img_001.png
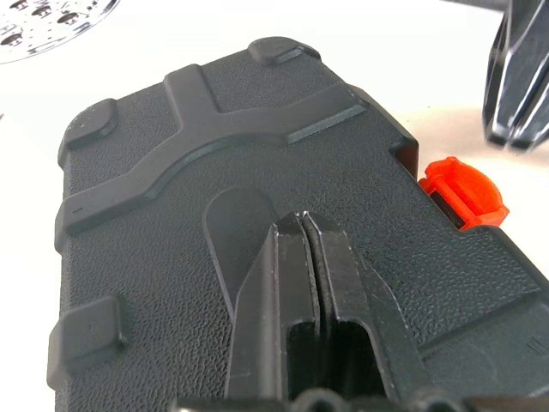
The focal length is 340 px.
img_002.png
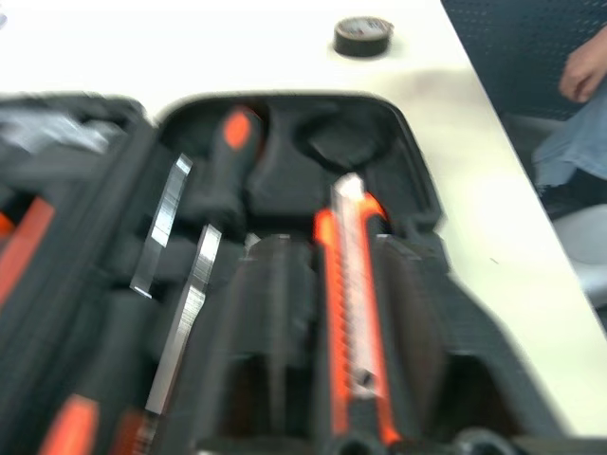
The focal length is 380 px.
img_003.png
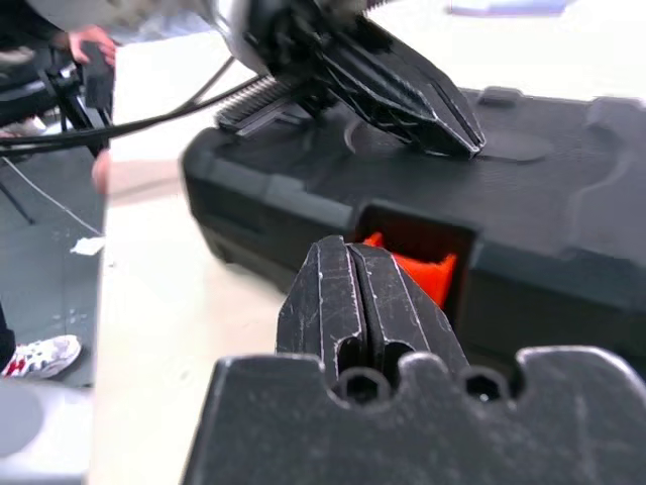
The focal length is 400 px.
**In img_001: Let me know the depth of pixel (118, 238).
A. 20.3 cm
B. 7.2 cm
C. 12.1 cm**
C

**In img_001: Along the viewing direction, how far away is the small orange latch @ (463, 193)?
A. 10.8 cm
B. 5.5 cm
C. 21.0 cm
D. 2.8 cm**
A

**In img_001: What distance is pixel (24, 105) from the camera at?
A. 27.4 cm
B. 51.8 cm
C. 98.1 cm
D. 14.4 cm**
A

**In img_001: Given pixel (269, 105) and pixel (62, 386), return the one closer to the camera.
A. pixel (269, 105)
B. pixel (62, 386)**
B

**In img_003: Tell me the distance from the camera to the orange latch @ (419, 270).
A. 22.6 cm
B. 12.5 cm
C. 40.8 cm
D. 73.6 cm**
B

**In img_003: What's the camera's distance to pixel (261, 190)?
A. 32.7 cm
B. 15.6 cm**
B

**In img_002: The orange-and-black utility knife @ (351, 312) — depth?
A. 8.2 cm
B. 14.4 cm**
A

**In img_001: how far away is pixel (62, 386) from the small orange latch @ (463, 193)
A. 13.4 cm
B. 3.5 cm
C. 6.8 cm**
A

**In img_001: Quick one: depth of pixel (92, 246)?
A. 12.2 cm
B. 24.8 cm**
A

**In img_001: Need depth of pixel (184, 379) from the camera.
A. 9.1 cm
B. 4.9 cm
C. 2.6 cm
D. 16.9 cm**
A

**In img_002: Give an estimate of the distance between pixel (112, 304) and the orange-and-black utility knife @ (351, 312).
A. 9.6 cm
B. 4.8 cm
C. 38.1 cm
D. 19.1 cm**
A

